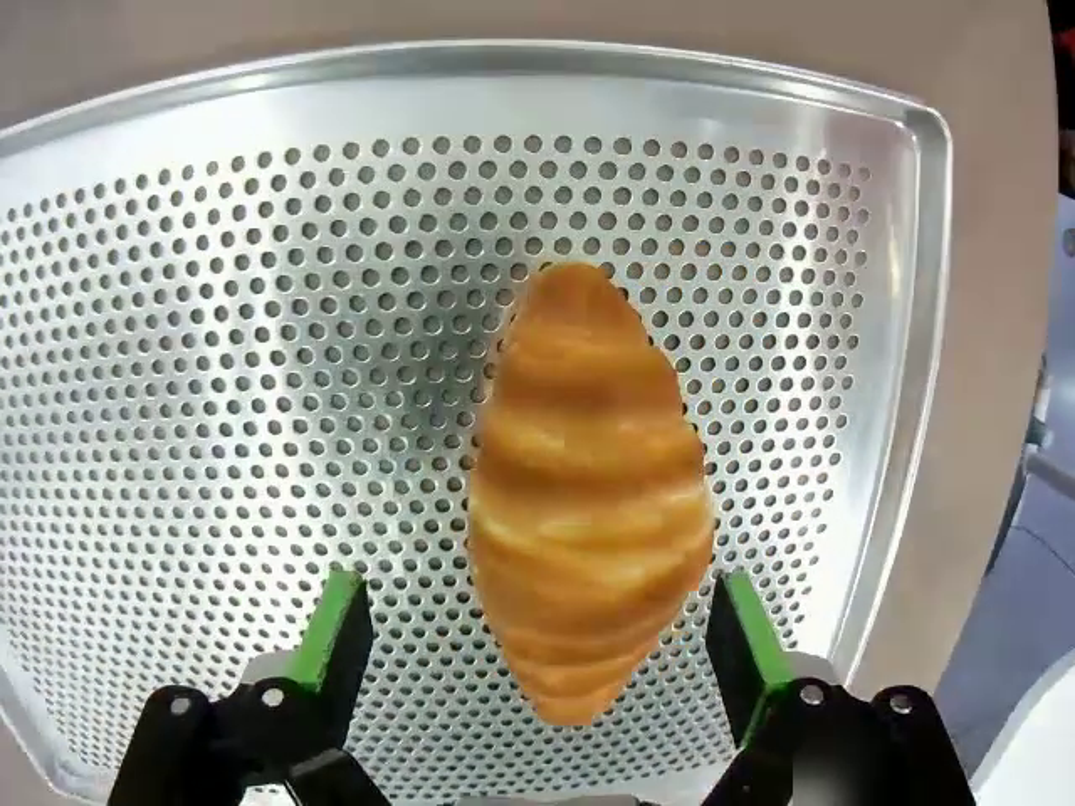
Judging by the image, how wide do you think the croissant located at <590, 487> is in millimetres? Digits only. 62
Estimate the distance that separates the tray located at <252, 334> and the croissant located at <590, 487>. In millimetres, please. Digits only. 103
